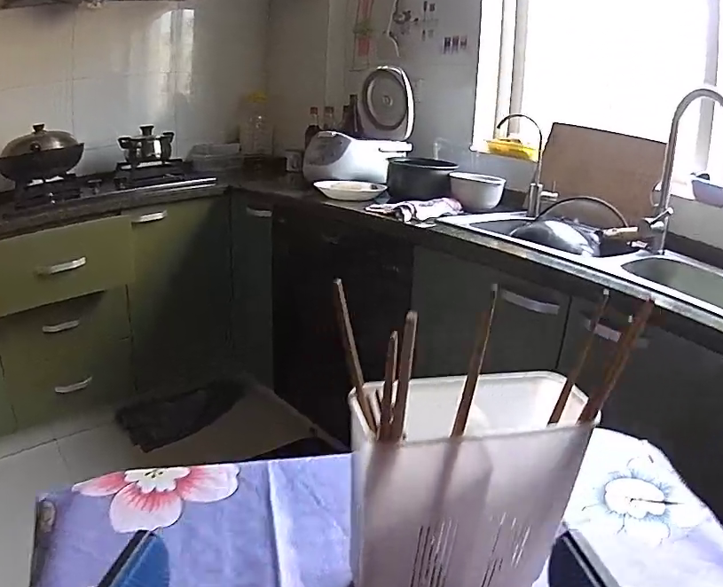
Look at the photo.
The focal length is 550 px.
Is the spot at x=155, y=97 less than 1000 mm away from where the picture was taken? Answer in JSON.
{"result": false}
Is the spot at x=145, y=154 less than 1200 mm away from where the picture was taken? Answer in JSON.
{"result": false}
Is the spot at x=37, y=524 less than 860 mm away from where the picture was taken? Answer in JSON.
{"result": true}
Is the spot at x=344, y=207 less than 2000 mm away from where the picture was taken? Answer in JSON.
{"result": true}
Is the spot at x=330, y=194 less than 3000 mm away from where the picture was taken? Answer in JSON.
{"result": true}
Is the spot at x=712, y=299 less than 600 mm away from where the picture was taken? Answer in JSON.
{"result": false}
